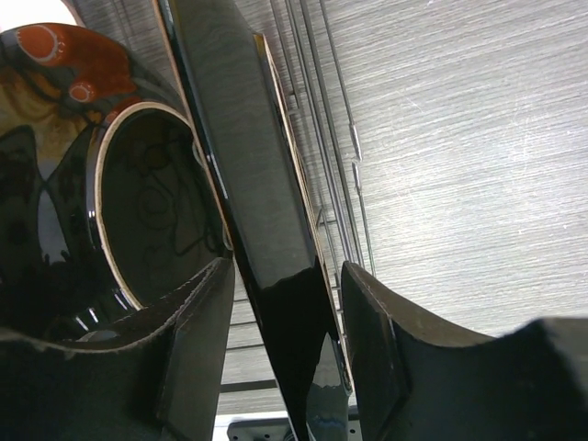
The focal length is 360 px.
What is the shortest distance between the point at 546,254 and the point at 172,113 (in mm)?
321

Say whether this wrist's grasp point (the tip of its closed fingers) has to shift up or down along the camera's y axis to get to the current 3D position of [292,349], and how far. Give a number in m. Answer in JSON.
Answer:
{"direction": "down", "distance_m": 0.023}

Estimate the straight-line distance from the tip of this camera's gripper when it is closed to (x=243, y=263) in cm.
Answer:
4.7

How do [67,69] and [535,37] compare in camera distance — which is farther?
[535,37]

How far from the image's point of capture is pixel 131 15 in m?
0.29

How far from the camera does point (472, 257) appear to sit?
32.1 cm

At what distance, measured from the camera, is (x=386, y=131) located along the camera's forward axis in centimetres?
29.6

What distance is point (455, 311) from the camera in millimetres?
341

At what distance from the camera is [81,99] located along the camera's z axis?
0.17 meters

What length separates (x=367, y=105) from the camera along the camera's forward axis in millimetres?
291

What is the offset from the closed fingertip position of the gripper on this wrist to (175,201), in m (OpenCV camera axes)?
(-0.069, -0.031, 0.067)

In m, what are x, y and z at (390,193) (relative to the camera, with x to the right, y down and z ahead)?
(0.083, -0.025, 0.312)

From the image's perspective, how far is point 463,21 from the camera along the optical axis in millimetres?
263

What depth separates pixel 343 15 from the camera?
0.894ft

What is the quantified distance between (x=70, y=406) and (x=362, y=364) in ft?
0.26

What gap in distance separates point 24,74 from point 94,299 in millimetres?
103

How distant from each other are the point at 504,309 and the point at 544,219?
0.09 m

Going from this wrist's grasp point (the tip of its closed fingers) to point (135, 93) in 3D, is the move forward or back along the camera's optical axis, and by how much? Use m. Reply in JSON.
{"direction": "forward", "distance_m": 0.050}

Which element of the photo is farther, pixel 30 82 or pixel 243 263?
pixel 30 82

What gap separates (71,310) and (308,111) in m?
0.23

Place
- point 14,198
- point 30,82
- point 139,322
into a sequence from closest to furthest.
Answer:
point 139,322 < point 14,198 < point 30,82

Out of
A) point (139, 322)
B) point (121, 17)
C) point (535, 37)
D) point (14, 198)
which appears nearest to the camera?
point (139, 322)

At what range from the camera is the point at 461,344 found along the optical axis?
0.06 metres

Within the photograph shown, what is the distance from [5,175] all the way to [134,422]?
0.400ft

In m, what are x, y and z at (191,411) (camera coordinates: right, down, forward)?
(-0.024, 0.045, 0.085)

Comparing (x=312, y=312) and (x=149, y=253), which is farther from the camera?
(x=149, y=253)

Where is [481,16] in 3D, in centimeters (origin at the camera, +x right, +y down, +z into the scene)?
(13.6, -15.0, 26.0)
